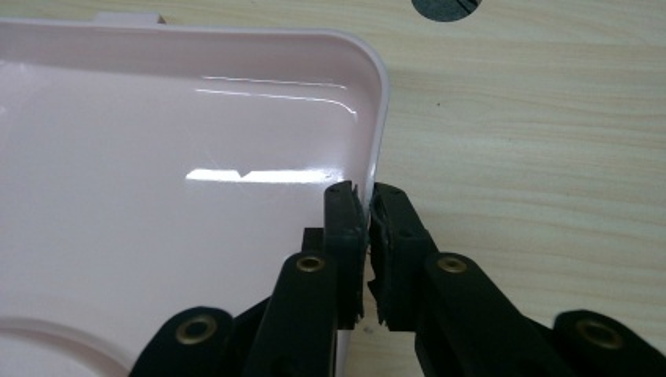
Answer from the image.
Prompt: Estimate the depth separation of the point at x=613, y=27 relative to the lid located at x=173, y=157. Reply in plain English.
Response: Measured from the camera, the point at x=613, y=27 sits behind the lid located at x=173, y=157 by 3.8 cm.

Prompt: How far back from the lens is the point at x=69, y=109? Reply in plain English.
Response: The range from the camera to the point at x=69, y=109 is 18.3 cm.

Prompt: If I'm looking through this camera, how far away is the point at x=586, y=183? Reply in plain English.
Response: The point at x=586, y=183 is at a depth of 19.7 cm.

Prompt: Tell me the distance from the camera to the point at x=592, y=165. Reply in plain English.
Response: Along the camera's viewing axis, the point at x=592, y=165 is 19.8 cm out.

